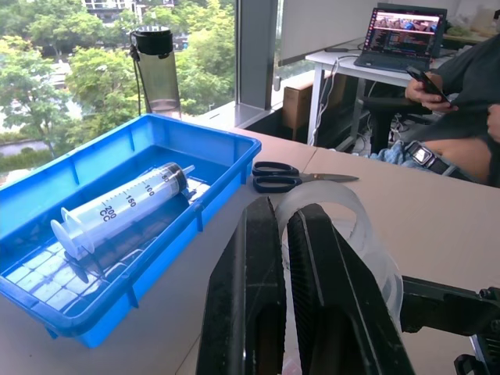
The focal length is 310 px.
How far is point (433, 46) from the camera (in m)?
1.193
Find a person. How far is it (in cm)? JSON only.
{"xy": [461, 93], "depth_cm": 91.5}
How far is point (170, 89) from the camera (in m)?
0.575
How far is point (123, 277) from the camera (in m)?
0.272
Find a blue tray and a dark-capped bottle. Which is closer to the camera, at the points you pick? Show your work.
Blue tray: pixel (48, 195), depth: about 40.9 cm
Dark-capped bottle: pixel (155, 71), depth: about 55.6 cm
Comparison: 40.9 < 55.6
Closer: blue tray
